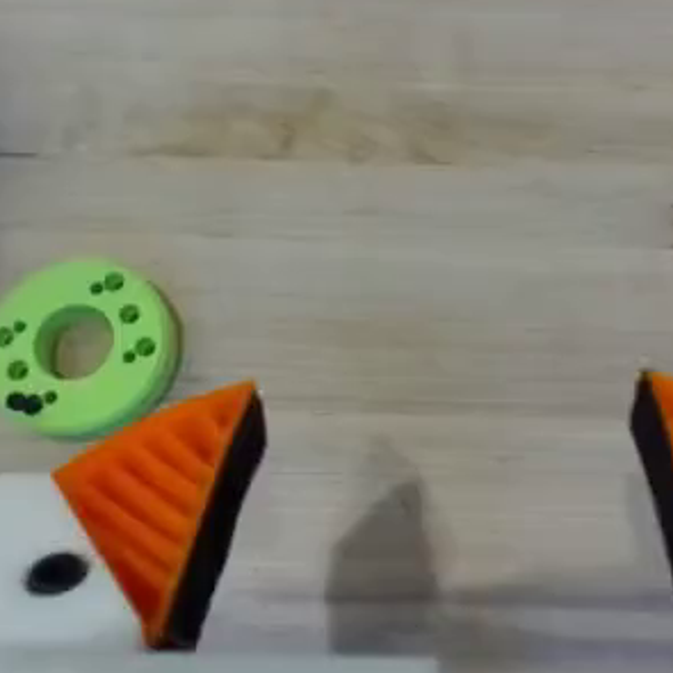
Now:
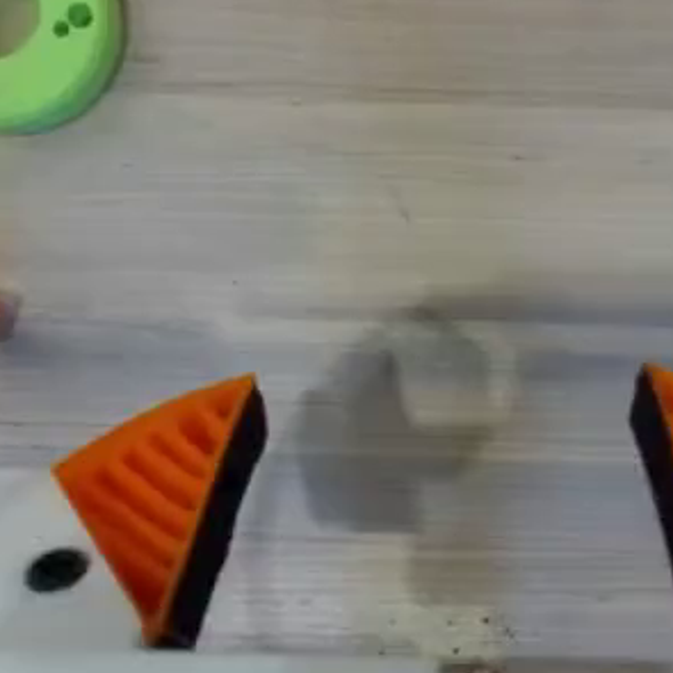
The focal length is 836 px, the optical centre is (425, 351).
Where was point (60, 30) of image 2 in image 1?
[128, 358]
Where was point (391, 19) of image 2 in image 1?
[397, 348]
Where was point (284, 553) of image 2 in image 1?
out of view
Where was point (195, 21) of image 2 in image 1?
[237, 350]
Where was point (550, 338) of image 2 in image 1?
[539, 622]
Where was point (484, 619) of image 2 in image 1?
out of view
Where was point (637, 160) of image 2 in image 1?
[607, 462]
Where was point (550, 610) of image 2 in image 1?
out of view
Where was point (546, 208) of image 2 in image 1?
[530, 503]
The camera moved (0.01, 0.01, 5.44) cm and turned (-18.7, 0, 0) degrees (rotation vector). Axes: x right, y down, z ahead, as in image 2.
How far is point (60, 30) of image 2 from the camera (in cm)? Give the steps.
In image 1: (128, 358)
Lens distortion: small
Without the rotation = (128, 358) rotated by (18.7, 0, 0) degrees = (112, 76)
Shift in x = 112 - 60 = 52 px
Pixels from centre = 112 - 425 = -313 px
Depth = (focal length × move right - pixels from centre × move ahead) / shift = (836 × 0.01 - (-313) × 5.44) / 52 = (8.36 - (-1702.72)) / 52 = 1711.08 / 52 = 32.9 cm
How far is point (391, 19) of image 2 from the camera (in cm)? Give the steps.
In image 1: (397, 348)
Lens distortion: small
Without the rotation = (397, 348) rotated by (18.7, 0, 0) degrees = (395, 65)
Shift in y = 65 - 19 = 46 px
Pixels from centre = 65 - 351 = -286 px
Depth = (focal length × move down - pixels from centre × move ahead) / shift = (836 × 0.01 - (-286) × 5.44) / 46 = (8.36 - (-1555.84)) / 46 = 1564.2 / 46 = 34.0 cm
